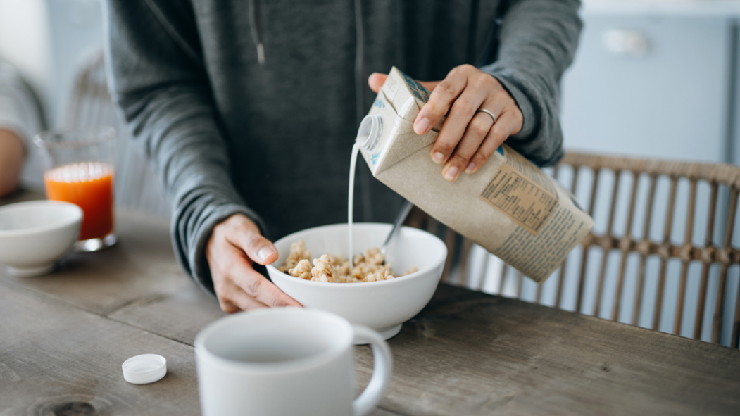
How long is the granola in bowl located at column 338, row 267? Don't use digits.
one hundred sixteen millimetres
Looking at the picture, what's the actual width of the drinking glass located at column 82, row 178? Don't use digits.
eighty-one millimetres
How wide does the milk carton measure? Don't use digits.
seventy-seven millimetres
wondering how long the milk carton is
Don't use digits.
one hundred ninety-four millimetres
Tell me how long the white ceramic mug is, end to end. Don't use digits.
one hundred fourteen millimetres
